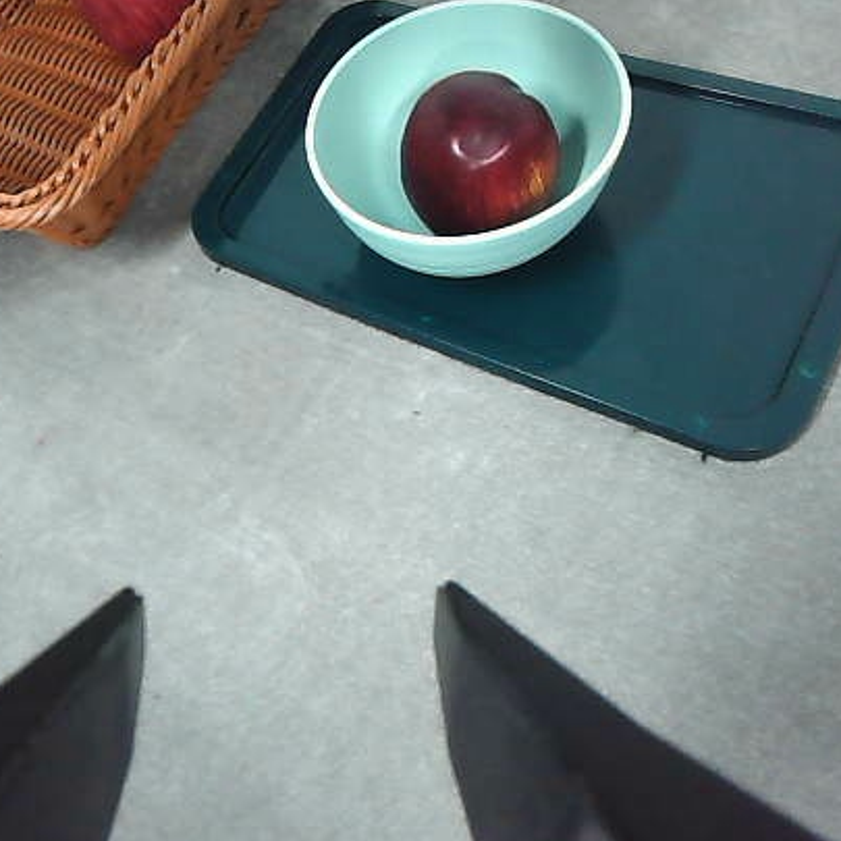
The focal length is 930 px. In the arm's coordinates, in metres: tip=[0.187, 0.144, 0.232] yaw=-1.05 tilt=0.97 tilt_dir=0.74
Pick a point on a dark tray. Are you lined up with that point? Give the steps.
Dark tray: at (767, 293)
Going straight down, the gripper lands at: (480, 831)
Error right in the picture ≈ 0.125 m
Error up in the picture ≈ 0.180 m
Picture right, in the arm's axes = (cos(yaw), sin(yaw)) = (cos(-1.05), sin(-1.05)) = (0.498, -0.867)
Picture up, in the arm's axes = (-sin(yaw), cos(yaw)) = (0.867, 0.498)
Move = error right * picture right + error up * picture up = 0.125 * (0.498, -0.867) + 0.180 * (0.867, 0.498) = (0.218, -0.019) m
New position = tip + move = (0.187, 0.144) + (0.218, -0.019) = (0.405, 0.125) m
Distance to move = sqrt(0.218^2 + (-0.019)^2) = 0.219 m
Lined up (within 0.02 m)? 0.219 >= 0.02, so no
